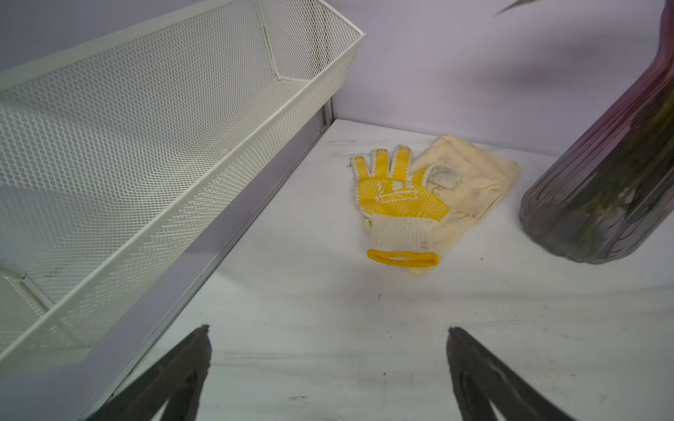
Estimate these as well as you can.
1. Say the depth of the yellow glove at (397, 204). I need it in millimeters. Leave out the unit.
307
2. how far in front of the tool tip is the cream cloth at (474, 174), along the approach
I need it in millimeters. Leave out the unit.
271
3. Is the cream cloth at (474, 174) to your left, gripper-wise?
No
4. Is the yellow glove at (397, 204) positioned to the left or right of the gripper in this frame?
right
